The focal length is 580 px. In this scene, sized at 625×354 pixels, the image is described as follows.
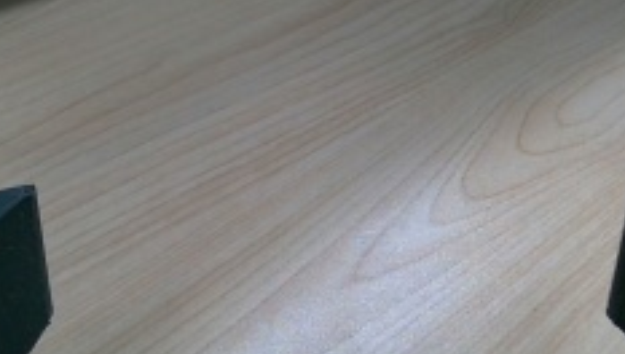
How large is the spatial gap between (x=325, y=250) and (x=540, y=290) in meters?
0.037

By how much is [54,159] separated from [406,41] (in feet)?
0.316

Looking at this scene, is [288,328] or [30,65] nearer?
[288,328]

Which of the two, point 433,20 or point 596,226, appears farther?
point 433,20

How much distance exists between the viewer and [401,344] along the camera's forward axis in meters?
0.093

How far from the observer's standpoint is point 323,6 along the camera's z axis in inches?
6.91

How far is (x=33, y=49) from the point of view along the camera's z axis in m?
0.154

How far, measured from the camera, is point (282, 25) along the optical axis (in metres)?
0.167

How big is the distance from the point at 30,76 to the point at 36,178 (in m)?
0.041

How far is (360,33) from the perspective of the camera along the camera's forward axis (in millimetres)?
164

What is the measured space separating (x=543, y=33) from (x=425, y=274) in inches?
3.78

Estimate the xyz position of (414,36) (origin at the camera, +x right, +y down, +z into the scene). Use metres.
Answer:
(0.028, -0.039, 0.163)

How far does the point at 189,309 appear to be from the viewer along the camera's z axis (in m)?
0.096

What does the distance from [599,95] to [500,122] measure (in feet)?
0.095

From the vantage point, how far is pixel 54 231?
107 millimetres

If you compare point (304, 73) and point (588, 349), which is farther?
point (304, 73)

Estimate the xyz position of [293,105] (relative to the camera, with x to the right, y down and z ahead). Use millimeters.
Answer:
(-5, -17, 138)

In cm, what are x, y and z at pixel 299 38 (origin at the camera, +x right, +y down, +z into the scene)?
(-0.4, -3.8, 16.1)

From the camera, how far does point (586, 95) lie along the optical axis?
145 mm

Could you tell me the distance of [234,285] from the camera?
0.100 metres
